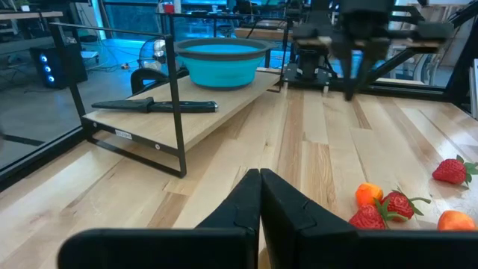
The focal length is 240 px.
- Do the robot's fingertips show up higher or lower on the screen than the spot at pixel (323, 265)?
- The robot's fingertips are higher in the picture.
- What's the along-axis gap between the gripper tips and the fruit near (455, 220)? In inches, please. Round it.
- Roughly 4 in.
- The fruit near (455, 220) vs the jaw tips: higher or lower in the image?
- In the image, the fruit near (455, 220) appears lower than the jaw tips.
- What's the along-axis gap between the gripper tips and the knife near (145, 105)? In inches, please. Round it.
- Roughly 11 in.
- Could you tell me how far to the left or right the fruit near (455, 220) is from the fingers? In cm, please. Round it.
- 21 cm right, more or less.
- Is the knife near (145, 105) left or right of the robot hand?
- Should be left.
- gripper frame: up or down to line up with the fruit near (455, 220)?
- You'd move down.
